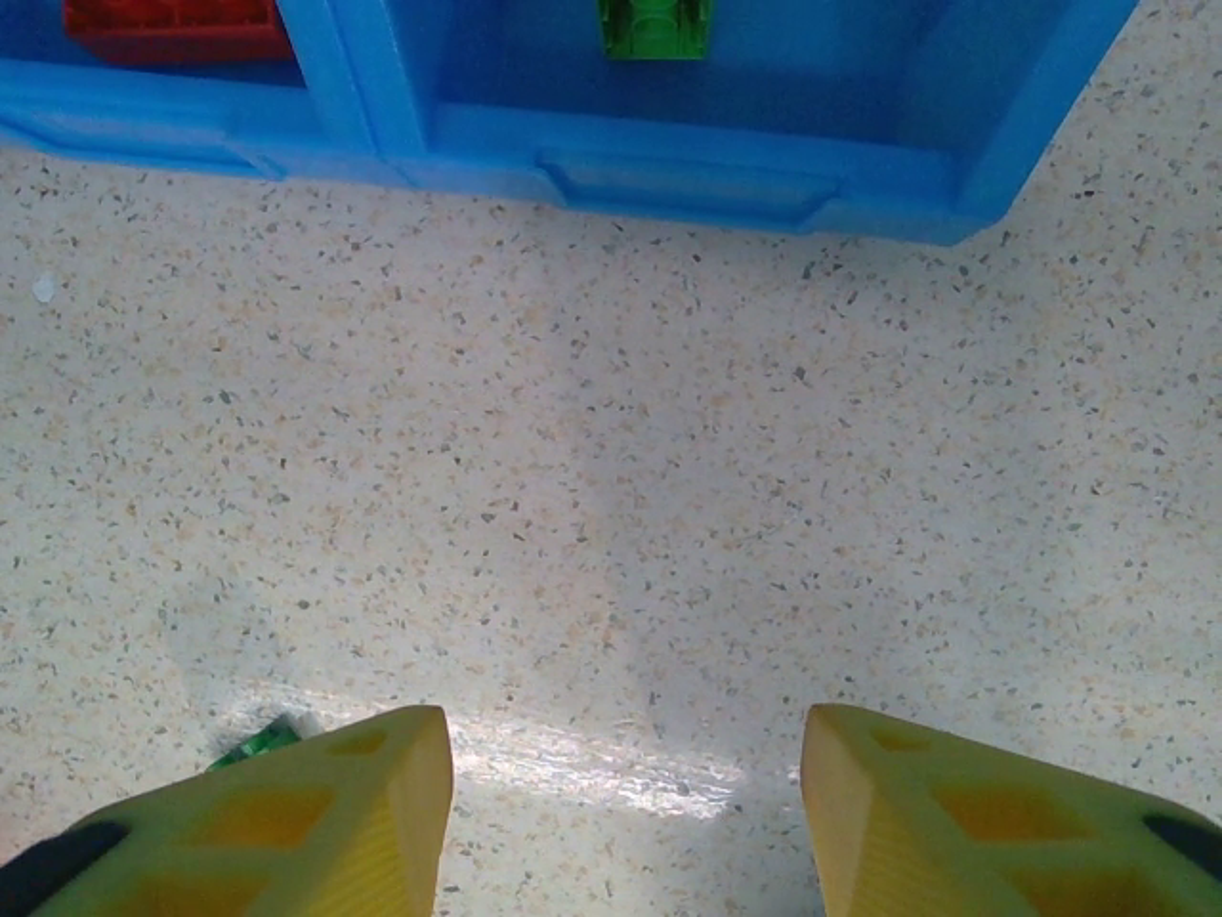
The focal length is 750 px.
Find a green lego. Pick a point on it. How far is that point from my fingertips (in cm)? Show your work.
Where the fingertips would meet: at (624, 744), depth ~ 9.3 cm
Green lego: at (642, 29), depth ~ 21.3 cm
Forward = object depth - fingertip depth = 21.3 - 9.3 = 12.0 cm
Right of the fingertips ~ 0.7 cm
Down from the fingertips ~ -16.0 cm
Straight-line distance = sqrt(forward**2 + right**2 + down**2) = sqrt(12.0**2 + 0.7**2 + (-16.0)**2) = 20.0 cm
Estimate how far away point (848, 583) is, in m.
0.24
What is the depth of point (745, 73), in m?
0.23
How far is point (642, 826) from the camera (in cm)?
24.9
